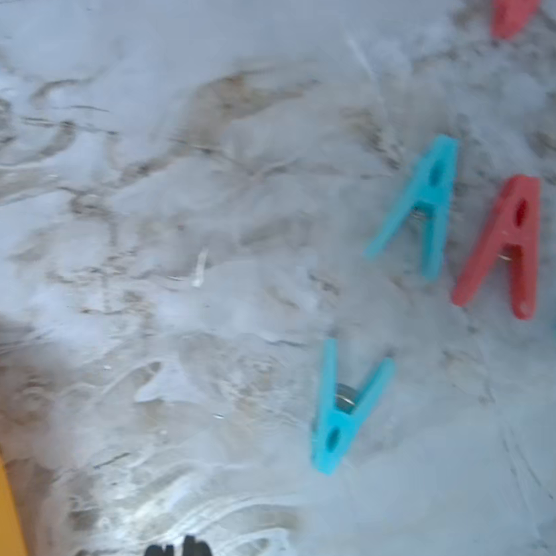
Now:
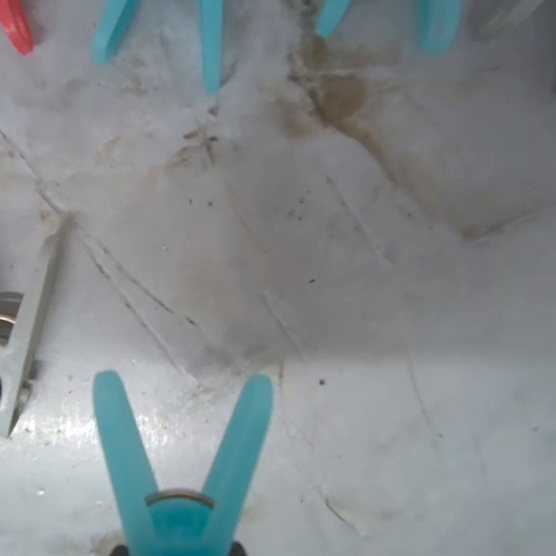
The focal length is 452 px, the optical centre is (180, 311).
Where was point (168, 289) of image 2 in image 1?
[543, 470]
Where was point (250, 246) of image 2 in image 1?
out of view
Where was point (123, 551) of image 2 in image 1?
on the gripper
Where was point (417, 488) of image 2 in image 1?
out of view
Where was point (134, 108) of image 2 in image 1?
out of view
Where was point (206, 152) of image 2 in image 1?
out of view
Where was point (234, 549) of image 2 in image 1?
on the gripper
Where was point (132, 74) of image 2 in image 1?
out of view
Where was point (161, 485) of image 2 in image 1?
out of view
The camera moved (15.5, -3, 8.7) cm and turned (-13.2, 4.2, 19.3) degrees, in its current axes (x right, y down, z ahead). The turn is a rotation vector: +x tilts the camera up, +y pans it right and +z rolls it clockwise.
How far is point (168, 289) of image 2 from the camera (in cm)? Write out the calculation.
Same point in image 1: (543, 470)
Lens distortion: small, but non-square pixels can throw off triangulation
Depth: about 12.9 cm
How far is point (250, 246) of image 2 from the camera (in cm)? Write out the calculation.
Same point in image 1: out of view, so can't triangulate
Depth: about 12.5 cm
